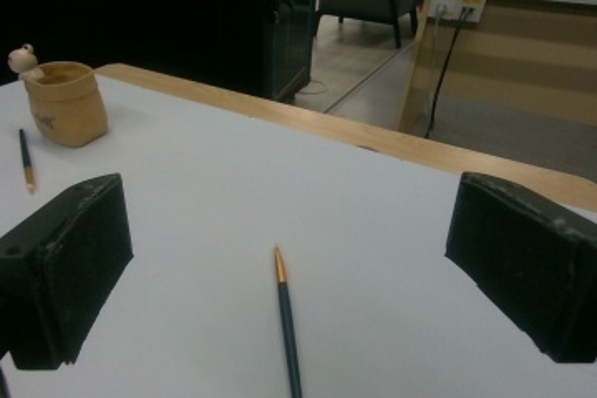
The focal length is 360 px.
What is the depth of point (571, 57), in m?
1.164
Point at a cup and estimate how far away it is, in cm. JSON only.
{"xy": [67, 106], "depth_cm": 39.3}
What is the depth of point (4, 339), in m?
0.062
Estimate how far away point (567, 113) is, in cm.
125.1
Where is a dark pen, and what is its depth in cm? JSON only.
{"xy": [284, 299], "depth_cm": 25.2}
